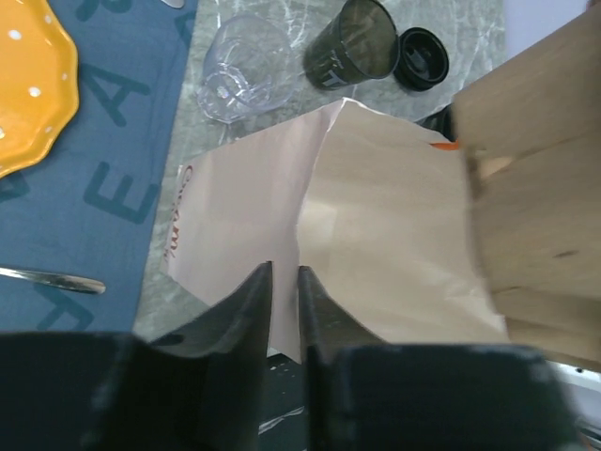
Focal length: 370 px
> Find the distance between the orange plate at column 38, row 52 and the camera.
Approximately 30.4 cm.
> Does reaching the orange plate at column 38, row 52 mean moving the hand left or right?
I'd say left.
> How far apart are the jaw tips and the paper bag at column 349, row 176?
5.8 cm, roughly.
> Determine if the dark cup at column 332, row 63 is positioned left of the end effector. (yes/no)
no
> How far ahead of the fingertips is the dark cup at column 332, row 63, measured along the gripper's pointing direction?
32.1 cm in the pointing direction.
